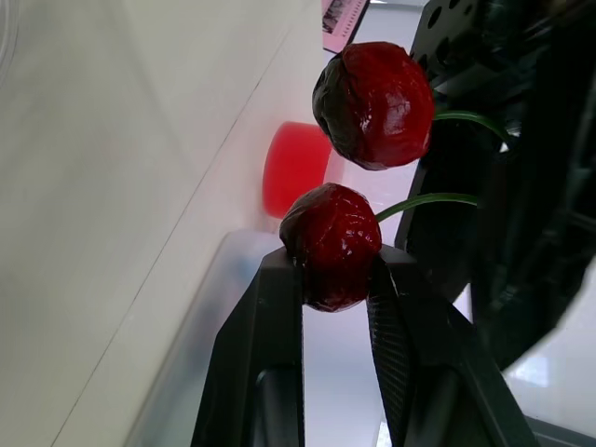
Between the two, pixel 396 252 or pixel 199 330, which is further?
pixel 199 330

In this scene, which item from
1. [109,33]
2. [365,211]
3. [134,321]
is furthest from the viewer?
[134,321]

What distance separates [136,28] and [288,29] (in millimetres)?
300

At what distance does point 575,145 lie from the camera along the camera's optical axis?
2.83 inches

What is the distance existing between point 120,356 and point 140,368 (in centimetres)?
4.2

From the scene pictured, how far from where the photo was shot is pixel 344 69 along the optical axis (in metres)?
0.083

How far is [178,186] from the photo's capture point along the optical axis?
335 mm

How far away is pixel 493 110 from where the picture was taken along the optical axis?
10.7 centimetres

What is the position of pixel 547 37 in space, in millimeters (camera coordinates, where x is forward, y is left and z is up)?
(80, -55, 41)

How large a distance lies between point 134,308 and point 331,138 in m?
0.283

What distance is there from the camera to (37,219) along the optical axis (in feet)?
0.677

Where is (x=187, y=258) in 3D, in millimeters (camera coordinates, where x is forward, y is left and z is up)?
(382, 118, -35)

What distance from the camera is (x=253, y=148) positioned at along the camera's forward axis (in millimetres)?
477

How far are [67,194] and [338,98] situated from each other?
0.206 meters

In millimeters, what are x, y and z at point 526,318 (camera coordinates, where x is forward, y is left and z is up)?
(79, -50, -21)

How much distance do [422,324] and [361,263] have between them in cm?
2.6

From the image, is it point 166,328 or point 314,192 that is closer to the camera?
point 314,192

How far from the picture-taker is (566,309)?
0.078 meters

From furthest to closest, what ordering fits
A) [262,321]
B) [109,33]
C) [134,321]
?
1. [134,321]
2. [109,33]
3. [262,321]

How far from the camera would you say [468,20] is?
0.088 m

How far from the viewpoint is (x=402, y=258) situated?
0.276ft

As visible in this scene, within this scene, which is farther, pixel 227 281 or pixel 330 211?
pixel 227 281

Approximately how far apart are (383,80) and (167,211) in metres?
0.285
